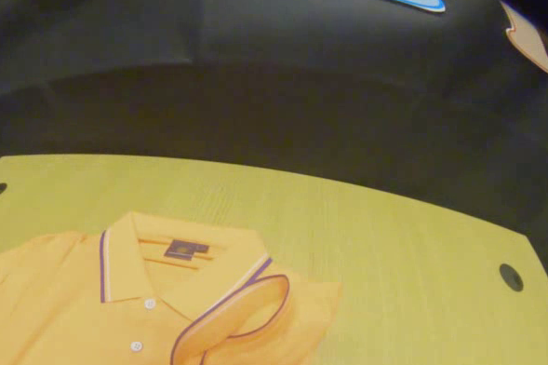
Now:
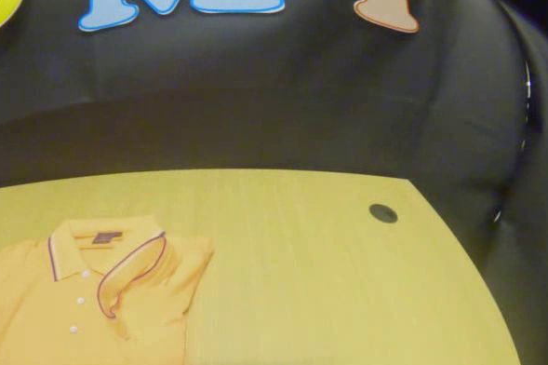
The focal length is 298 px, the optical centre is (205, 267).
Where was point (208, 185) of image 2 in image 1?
[326, 199]
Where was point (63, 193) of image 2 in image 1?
[133, 173]
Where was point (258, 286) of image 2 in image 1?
[388, 364]
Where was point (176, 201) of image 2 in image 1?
[285, 213]
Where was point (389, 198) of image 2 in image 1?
[510, 256]
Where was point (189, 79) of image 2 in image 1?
[324, 59]
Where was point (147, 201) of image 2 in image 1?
[246, 205]
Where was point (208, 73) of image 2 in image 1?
[350, 57]
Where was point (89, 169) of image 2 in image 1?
[171, 150]
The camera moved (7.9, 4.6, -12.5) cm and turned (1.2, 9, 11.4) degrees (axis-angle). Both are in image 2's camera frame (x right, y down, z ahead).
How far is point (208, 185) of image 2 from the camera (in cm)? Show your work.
Match in image 1: (326, 199)
Lens distortion: too large to triangulate
Depth by eye ≈ 54.1 cm
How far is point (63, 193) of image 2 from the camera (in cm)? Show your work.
Match in image 1: (133, 173)
Lens distortion: too large to triangulate
Depth by eye ≈ 56.0 cm
